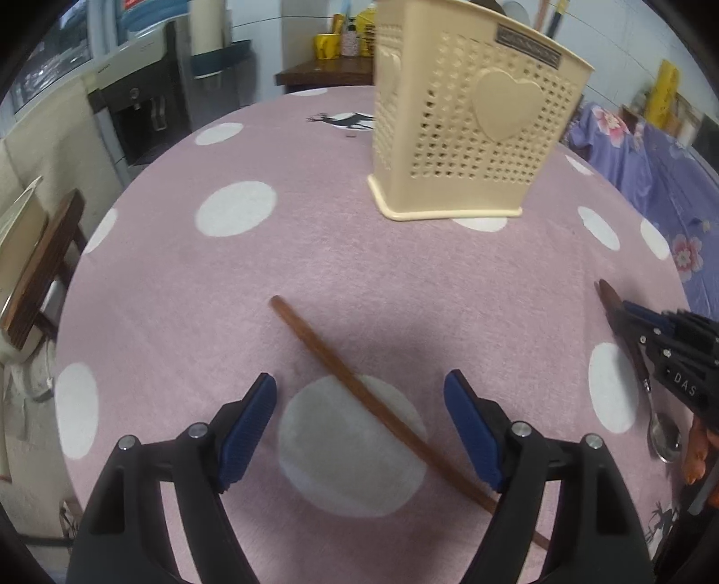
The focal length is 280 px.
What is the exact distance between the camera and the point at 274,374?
0.127 m

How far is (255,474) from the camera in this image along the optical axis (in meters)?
0.100

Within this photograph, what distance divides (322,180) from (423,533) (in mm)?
247

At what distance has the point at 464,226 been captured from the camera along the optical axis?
0.624ft

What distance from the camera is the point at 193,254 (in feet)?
0.543

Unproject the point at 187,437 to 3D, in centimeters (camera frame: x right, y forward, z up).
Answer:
(-5.0, 6.1, -3.9)

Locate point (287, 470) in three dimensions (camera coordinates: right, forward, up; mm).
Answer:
(-32, 102, -75)

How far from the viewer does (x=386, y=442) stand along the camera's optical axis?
112 millimetres

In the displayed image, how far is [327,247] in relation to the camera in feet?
0.563

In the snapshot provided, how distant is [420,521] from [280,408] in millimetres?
85

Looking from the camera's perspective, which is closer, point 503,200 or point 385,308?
point 385,308

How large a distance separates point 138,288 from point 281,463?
6.08 inches

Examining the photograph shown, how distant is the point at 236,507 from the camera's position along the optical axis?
0.090 meters

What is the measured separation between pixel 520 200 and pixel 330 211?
0.515 ft

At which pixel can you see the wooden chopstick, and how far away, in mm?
(355, 386), 126 mm

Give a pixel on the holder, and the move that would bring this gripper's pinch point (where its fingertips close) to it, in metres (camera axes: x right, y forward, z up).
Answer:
[467, 134], offset (0.064, 0.003, 0.135)

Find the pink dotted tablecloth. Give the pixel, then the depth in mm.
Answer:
(179, 279), 154 mm

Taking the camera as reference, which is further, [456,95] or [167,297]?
[167,297]

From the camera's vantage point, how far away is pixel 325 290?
0.505 feet
